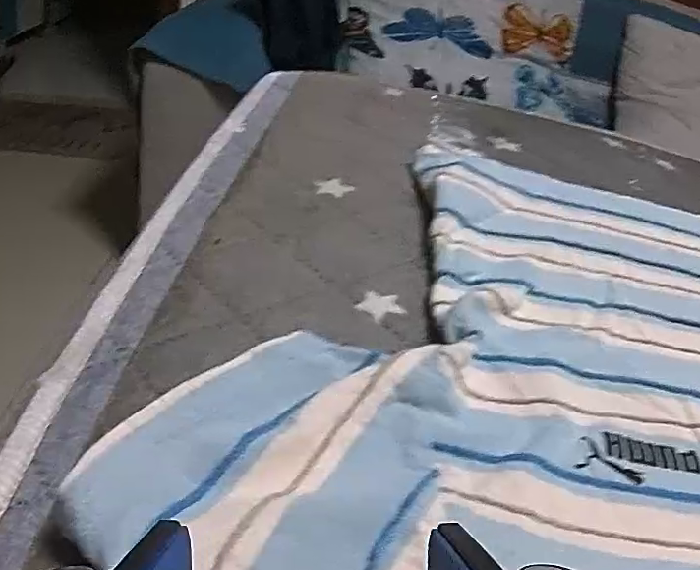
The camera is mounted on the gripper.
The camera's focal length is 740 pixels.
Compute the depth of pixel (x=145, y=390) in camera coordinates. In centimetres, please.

Looks like 26.4 cm.

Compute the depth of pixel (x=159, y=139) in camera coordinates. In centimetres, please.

Looks like 134.2 cm.

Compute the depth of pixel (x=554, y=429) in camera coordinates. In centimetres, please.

Looks like 26.9 cm.

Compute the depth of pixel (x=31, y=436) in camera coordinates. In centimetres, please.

Looks like 23.2 cm.

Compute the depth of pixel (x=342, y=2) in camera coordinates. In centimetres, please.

Looks like 142.9 cm.

